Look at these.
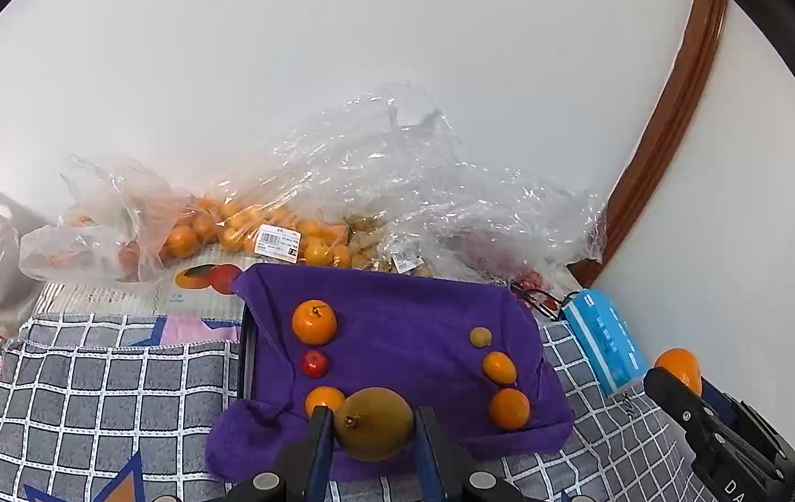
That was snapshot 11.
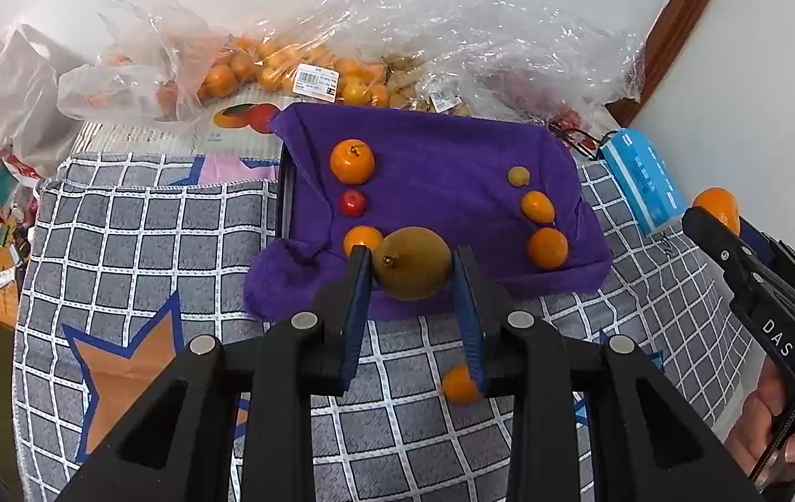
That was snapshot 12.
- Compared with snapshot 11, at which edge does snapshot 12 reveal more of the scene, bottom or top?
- bottom
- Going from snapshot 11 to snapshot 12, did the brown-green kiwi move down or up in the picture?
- up
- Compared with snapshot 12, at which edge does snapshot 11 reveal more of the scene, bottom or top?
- top
